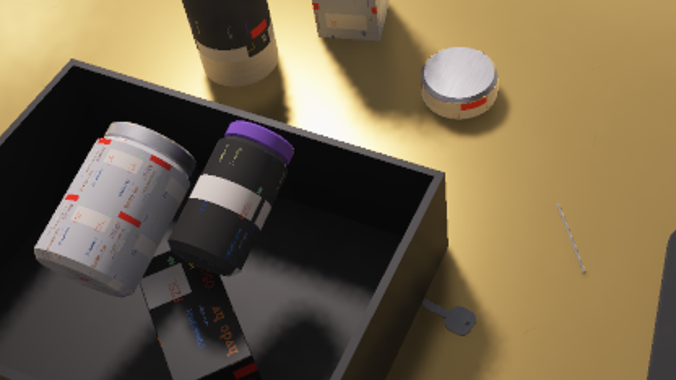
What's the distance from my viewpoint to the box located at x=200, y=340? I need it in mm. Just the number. 818
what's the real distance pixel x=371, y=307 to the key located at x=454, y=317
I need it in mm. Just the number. 144
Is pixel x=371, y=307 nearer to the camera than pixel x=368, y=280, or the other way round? pixel x=371, y=307
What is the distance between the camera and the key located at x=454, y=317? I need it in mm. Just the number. 891
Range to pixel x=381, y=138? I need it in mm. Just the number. 1032
